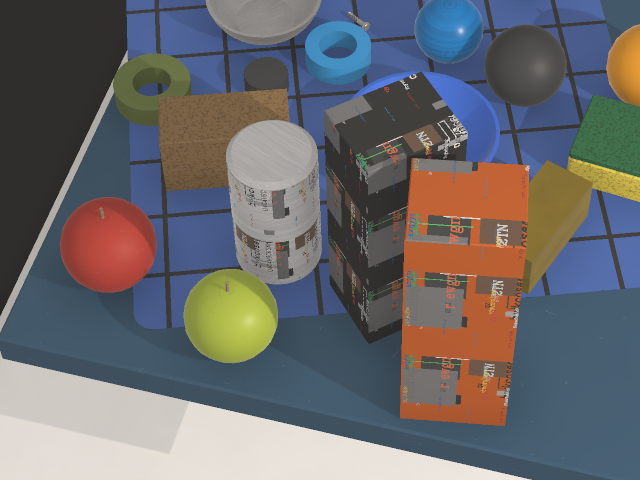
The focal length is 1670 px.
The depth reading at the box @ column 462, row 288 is 1.1 m.
